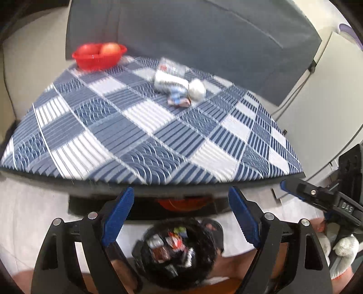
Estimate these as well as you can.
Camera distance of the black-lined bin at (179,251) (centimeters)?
41.7 cm
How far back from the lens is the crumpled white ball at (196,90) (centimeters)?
31.4 cm
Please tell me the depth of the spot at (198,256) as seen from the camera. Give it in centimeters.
40.2 cm
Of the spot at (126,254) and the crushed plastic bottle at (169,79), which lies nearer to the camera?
the crushed plastic bottle at (169,79)
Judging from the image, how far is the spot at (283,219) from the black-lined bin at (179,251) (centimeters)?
77.4 cm
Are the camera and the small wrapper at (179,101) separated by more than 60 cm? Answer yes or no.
no
